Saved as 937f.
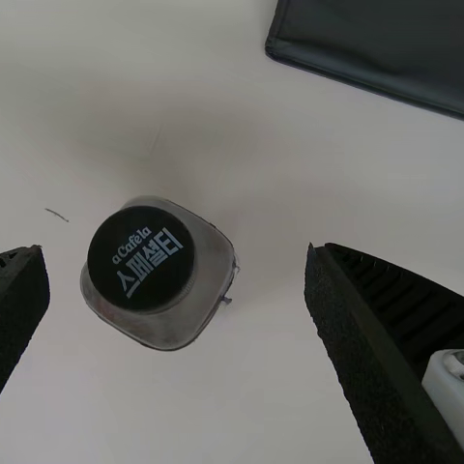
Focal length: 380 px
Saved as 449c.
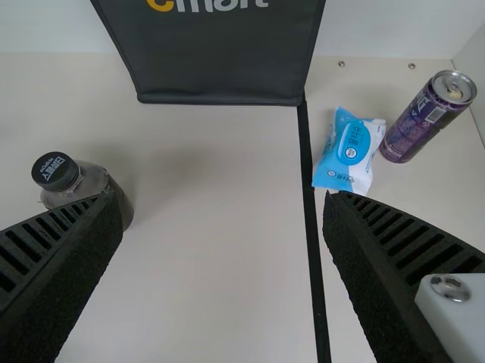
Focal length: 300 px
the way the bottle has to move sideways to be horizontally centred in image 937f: right.
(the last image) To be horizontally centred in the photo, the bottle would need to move right.
